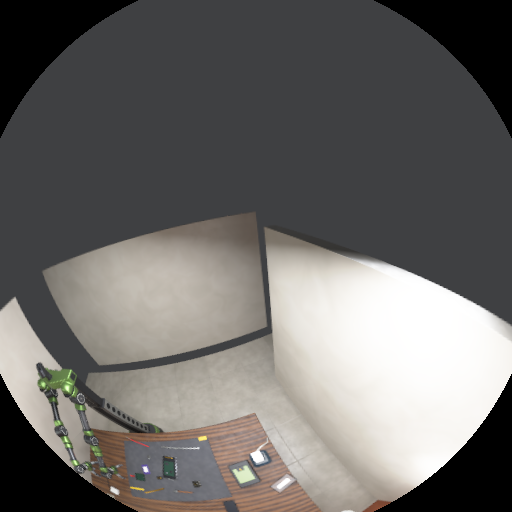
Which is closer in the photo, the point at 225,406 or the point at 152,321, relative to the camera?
the point at 225,406

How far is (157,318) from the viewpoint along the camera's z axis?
2.335 metres

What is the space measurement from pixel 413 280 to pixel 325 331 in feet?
2.038

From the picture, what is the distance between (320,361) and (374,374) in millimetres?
492

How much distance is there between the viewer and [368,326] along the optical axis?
582 millimetres

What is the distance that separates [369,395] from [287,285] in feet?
3.121

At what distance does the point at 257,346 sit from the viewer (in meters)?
2.838

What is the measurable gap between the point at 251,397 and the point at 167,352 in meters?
1.792

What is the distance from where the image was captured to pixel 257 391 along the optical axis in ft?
6.445

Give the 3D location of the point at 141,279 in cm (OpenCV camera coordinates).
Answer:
(-167.6, 34.4, 207.7)

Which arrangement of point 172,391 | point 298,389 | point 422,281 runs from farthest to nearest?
point 172,391 → point 298,389 → point 422,281

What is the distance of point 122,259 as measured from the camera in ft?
6.175

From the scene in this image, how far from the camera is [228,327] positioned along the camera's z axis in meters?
2.934

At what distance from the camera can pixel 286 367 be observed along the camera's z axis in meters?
1.648

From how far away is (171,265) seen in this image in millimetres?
2217

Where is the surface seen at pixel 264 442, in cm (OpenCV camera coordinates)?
(7.5, 164.2, 83.6)

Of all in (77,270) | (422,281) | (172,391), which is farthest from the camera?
(172,391)

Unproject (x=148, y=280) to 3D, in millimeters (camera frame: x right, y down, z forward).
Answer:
(-1577, 359, 2127)

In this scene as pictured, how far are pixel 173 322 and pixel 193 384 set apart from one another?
111.4 cm

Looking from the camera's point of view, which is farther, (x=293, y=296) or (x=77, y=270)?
(x=77, y=270)

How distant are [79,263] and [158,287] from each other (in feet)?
4.655

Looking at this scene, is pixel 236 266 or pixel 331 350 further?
pixel 236 266

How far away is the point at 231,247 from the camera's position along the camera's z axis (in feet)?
8.219
